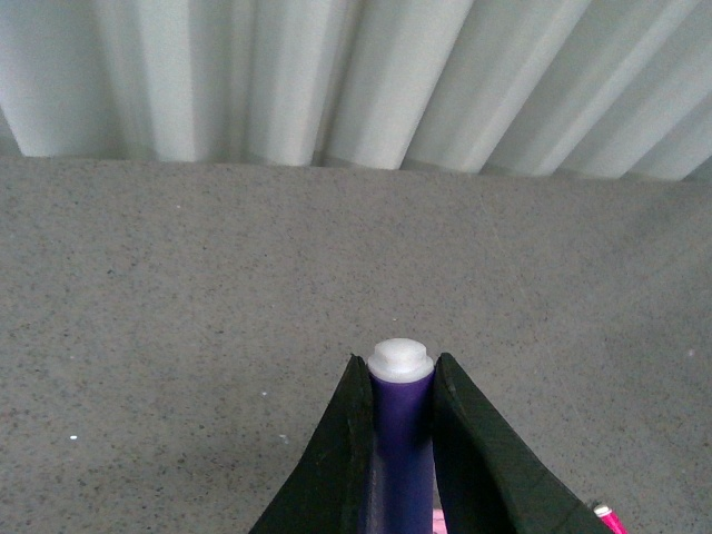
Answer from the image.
For this image, determine the depth of the purple pen at (401,445). Reply in plain English.
Answer:
The depth is 73 millimeters.
For this image, determine the depth of point (505,154). Reply in plain English.
Answer:
The depth is 588 millimeters.
For this image, determine the depth of point (352,477). Reply in plain English.
Answer:
The depth is 66 millimeters.
For this image, determine the depth of point (485,207). Reply in plain English.
Answer:
The depth is 557 millimeters.
For this image, determine the depth of point (65,319). Reply in plain English.
Answer:
The depth is 337 millimeters.
For this image, determine the depth of point (525,107). Reply in plain English.
Answer:
The depth is 537 millimeters.
